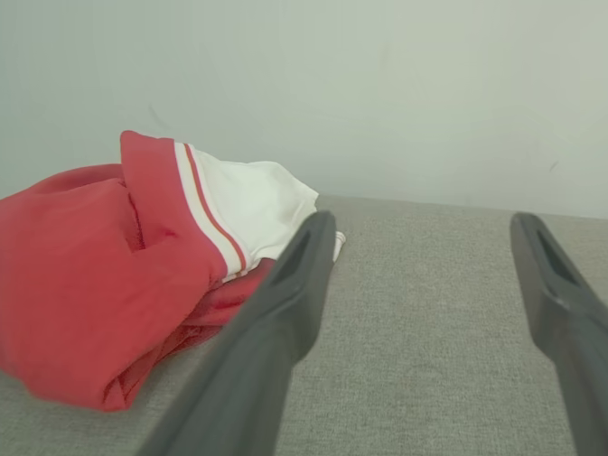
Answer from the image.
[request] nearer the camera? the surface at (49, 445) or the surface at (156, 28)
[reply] surface at (49, 445)
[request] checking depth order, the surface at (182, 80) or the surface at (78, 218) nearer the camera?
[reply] surface at (78, 218)
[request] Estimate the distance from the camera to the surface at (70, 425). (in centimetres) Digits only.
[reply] 26.4
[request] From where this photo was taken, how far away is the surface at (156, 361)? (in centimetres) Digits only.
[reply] 28.8
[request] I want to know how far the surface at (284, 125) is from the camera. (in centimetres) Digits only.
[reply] 66.4
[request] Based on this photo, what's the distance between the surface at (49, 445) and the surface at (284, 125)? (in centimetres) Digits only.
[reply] 49.6
